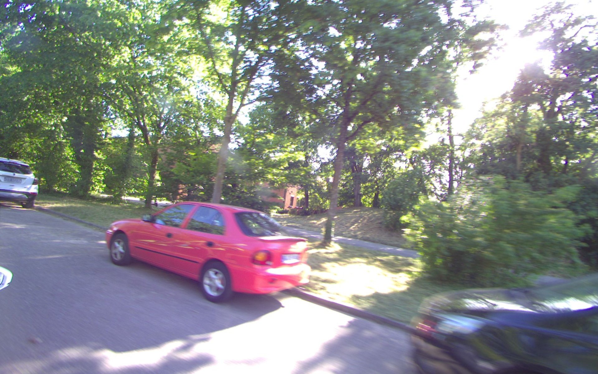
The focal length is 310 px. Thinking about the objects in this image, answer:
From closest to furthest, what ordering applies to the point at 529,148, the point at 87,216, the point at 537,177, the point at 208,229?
1. the point at 208,229
2. the point at 87,216
3. the point at 537,177
4. the point at 529,148

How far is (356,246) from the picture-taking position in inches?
562

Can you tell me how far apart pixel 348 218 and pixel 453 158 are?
9548 mm

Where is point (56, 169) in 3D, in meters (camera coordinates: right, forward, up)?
(-12.87, 16.23, 1.32)

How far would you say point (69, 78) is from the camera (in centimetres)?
1148

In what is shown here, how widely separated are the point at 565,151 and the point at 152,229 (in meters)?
17.5

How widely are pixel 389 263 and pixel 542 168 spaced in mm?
12252

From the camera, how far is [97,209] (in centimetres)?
1253

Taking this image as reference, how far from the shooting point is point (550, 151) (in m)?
15.0

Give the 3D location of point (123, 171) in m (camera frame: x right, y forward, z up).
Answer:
(-9.85, 17.12, 1.26)

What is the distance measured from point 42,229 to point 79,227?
126cm

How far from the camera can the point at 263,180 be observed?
42.8 ft

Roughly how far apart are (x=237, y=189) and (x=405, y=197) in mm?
9804

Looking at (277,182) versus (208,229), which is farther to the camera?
(277,182)

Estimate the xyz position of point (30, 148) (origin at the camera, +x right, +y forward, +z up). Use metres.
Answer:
(-13.99, 15.96, 2.36)

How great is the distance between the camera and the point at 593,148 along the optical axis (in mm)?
13438

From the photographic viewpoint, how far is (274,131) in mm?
13311

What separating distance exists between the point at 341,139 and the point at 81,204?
12.4m

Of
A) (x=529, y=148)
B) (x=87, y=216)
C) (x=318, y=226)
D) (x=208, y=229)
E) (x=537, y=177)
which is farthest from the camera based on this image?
(x=318, y=226)

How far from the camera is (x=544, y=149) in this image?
17.4 metres

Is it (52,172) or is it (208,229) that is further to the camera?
(52,172)

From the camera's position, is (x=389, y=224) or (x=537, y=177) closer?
(x=537, y=177)

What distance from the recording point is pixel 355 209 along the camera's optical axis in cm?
2947
